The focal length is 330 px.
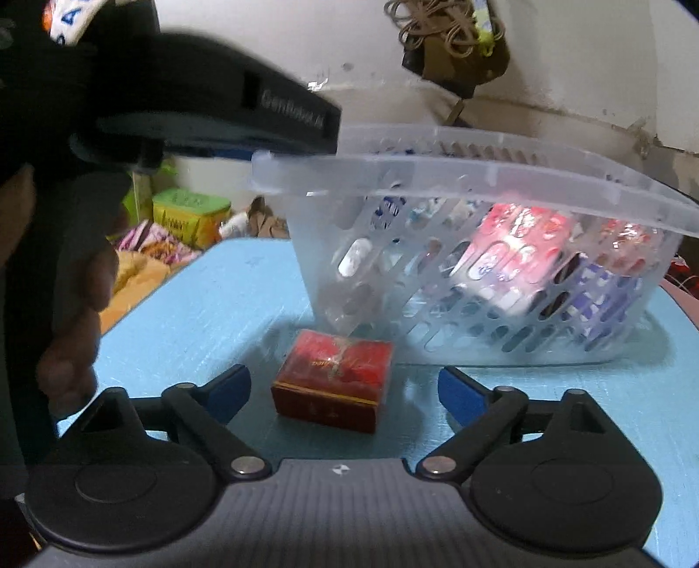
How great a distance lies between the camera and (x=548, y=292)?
151mm

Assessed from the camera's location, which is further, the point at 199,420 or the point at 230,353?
the point at 230,353

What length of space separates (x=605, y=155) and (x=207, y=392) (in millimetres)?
1317

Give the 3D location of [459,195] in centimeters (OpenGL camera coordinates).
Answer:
(4.5, 4.0, -12.2)

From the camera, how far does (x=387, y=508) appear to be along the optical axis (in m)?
0.045

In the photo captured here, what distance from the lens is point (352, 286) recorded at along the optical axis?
0.173m

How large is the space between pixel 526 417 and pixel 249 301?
234 mm

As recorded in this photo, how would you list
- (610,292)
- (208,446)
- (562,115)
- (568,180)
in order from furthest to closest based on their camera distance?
1. (562,115)
2. (610,292)
3. (568,180)
4. (208,446)

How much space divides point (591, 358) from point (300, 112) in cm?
23.2

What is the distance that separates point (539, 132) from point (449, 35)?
488 millimetres

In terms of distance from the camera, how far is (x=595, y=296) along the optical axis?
14.9cm

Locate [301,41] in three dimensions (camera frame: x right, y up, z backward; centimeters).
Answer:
(-14.1, 78.7, -78.3)

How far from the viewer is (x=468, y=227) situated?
14.0cm

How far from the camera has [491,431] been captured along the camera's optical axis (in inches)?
2.68

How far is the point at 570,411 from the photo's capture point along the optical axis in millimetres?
70

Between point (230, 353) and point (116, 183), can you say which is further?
point (230, 353)

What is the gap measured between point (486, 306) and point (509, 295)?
14 mm

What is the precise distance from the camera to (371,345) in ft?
0.545

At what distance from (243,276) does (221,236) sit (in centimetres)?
79.0

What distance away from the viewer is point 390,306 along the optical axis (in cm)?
17.4

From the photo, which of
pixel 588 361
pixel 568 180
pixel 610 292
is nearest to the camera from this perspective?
pixel 568 180

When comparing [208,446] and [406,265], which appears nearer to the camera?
[208,446]

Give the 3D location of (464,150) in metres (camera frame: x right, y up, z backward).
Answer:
(0.109, 0.133, -0.266)
